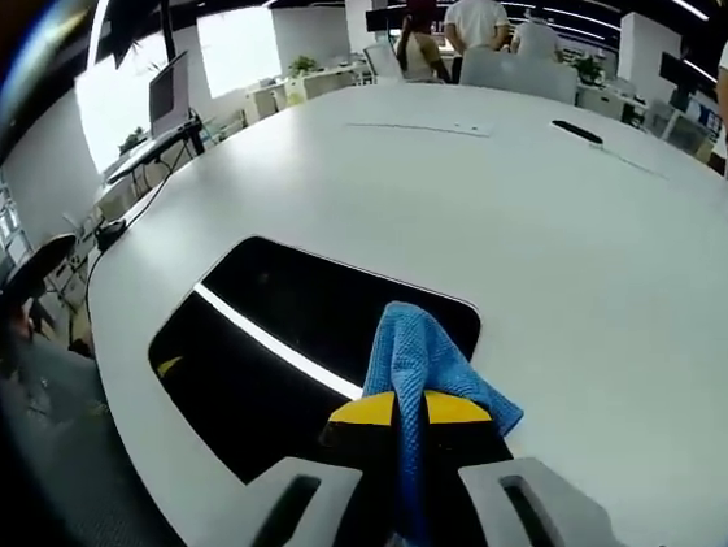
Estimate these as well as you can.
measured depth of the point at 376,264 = 19.8 cm.
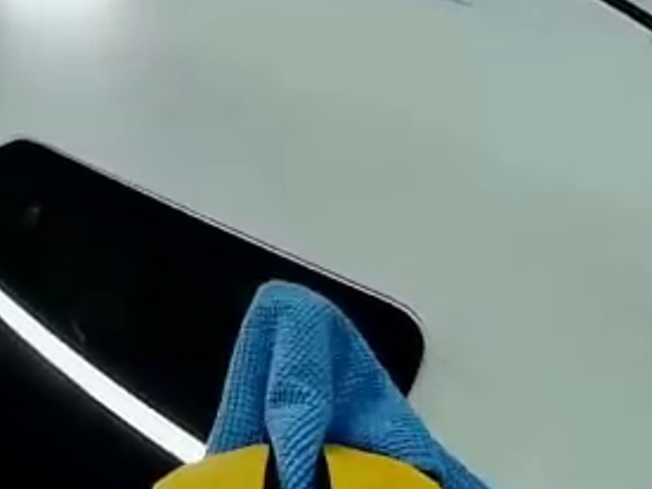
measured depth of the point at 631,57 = 35.1 cm.
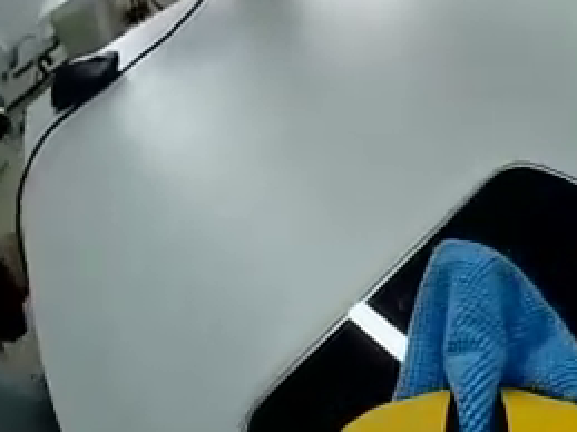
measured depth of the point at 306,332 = 16.6 cm.
